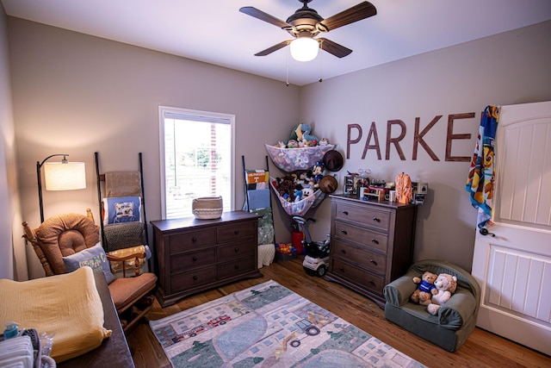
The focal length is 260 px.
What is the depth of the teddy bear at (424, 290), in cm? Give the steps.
Edges: (425, 271), (425, 305)
Real size ≈ 32.3 cm
Apparent size = 305 − 271 = 34 px
Distance = focal length × real size / apparent size = 260 × 32.3 / 34 = 247.0 cm
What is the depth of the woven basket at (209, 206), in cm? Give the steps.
Edges: (191, 208), (223, 208)
Real size ≈ 37.2 cm
Apparent size = 223 − 191 = 32 px
Distance = focal length × real size / apparent size = 260 × 37.2 / 32 = 302.2 cm
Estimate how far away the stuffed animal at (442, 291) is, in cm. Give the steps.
Edges: (448, 274), (435, 314)
Real size ≈ 39.4 cm
Apparent size = √((448 − 435)² + (314 − 274)²) = 42 px
Distance = focal length × real size / apparent size = 260 × 39.4 / 42 = 243.9 cm
